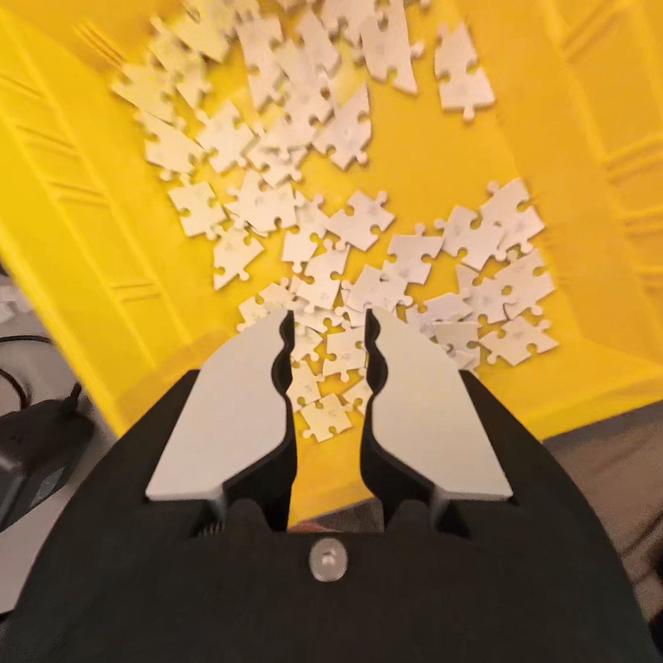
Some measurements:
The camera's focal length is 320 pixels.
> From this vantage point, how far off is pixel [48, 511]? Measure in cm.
28.6 cm
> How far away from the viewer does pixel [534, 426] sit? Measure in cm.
15.2 cm
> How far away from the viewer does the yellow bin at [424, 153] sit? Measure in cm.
17.6 cm
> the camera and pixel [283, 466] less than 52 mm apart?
no
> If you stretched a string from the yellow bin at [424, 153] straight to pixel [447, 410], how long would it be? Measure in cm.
15.3 cm
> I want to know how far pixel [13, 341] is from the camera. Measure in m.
0.248 m
